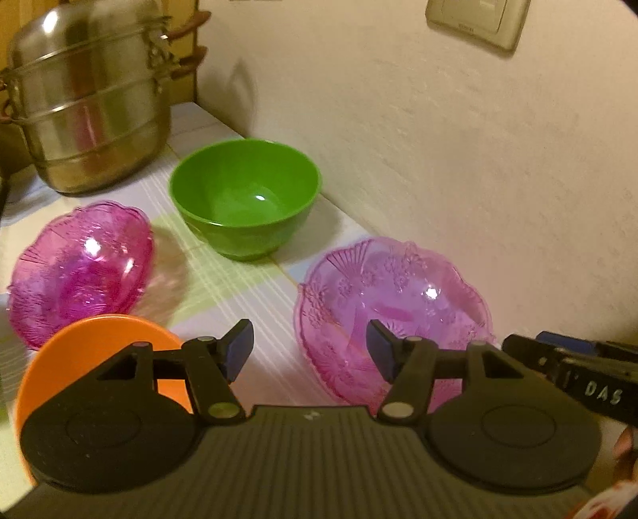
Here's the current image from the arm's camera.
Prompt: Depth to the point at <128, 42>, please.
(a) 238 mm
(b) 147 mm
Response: (a)

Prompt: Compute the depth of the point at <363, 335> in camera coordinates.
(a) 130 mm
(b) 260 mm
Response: (b)

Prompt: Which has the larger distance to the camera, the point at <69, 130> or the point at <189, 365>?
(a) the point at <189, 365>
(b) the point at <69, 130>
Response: (b)

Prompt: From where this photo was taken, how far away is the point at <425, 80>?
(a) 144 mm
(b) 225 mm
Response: (b)

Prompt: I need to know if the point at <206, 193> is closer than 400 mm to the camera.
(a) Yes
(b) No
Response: (a)

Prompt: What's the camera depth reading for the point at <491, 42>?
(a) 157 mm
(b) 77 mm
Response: (a)

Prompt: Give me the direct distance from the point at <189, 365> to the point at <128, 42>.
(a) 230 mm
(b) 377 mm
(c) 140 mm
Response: (b)

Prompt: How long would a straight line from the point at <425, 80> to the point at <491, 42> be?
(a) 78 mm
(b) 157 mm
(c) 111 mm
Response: (a)

